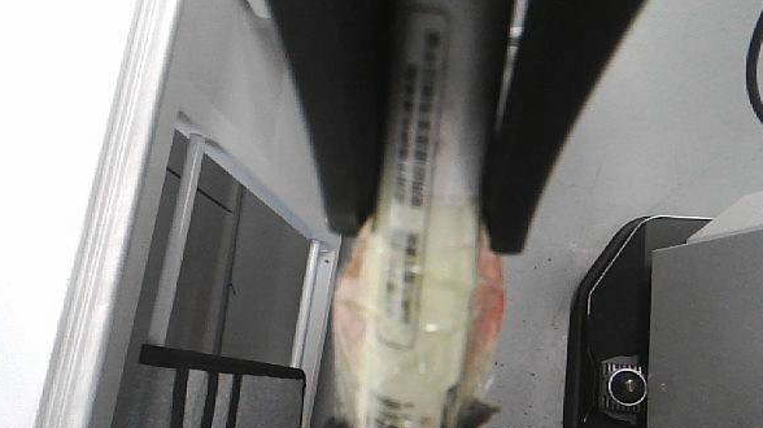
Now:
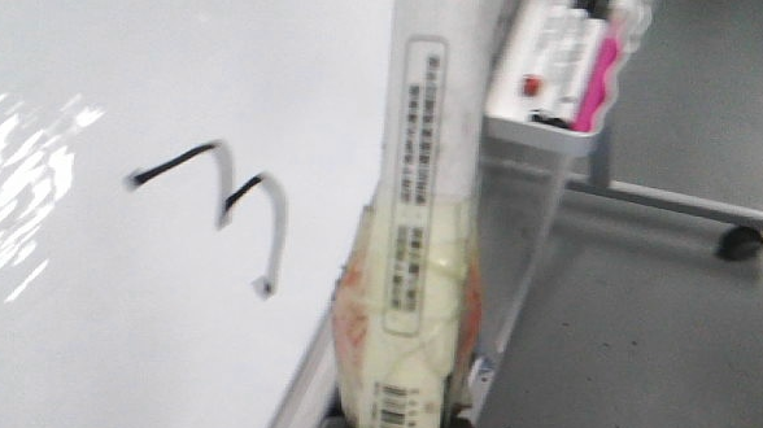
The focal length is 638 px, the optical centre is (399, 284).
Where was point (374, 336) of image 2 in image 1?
moved
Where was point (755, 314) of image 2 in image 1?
[577, 130]
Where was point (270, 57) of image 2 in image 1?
out of view
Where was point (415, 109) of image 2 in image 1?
moved
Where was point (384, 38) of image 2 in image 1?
out of view
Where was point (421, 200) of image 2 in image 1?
moved
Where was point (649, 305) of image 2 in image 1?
hidden
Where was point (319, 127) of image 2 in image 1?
[1, 75]
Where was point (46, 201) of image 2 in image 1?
out of view
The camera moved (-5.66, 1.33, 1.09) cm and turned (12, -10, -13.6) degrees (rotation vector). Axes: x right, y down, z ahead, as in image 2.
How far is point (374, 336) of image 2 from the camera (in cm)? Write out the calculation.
In image 1: it moved, so can't triangulate
Depth: about 10.5 cm
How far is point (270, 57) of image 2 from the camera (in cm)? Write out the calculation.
In image 1: out of view, so can't triangulate
Depth: about 26.1 cm
